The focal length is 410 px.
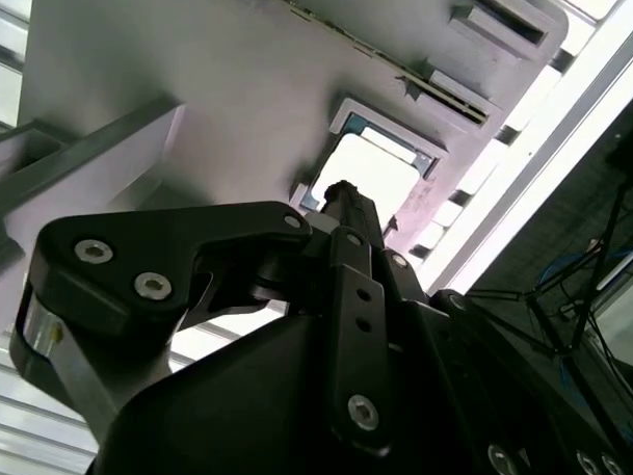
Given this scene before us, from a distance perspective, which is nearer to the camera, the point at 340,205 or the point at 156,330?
the point at 156,330

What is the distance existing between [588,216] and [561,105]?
44.69 inches

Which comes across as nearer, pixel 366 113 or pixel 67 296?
pixel 67 296

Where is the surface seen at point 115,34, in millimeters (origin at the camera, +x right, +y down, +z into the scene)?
(-93, -94, 189)

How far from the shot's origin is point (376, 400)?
6.9 cm

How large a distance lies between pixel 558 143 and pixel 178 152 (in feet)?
0.647

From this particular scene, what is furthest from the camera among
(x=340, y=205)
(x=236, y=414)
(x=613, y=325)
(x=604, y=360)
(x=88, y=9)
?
(x=613, y=325)

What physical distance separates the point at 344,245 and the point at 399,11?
12.1 centimetres

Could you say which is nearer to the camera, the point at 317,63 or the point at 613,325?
the point at 317,63

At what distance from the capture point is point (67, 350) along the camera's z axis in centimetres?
7.4

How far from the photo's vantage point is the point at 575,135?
206mm

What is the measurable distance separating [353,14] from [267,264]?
129 millimetres

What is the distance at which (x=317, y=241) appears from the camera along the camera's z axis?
12.4 centimetres

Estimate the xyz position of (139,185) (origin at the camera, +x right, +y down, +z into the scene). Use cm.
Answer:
(-9.8, -2.9, 22.8)

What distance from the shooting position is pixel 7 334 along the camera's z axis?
297 millimetres

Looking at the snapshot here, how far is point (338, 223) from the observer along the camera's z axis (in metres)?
0.143

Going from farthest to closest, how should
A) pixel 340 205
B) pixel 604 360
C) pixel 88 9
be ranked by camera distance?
pixel 604 360
pixel 88 9
pixel 340 205

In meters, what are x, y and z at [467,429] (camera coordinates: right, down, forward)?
(0.026, 0.033, 0.069)

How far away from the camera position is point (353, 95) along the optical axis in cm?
19.7

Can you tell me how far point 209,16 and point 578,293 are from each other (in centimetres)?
130.1

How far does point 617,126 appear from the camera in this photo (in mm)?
1003

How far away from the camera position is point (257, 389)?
0.228 ft

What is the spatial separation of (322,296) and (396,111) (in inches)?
5.07
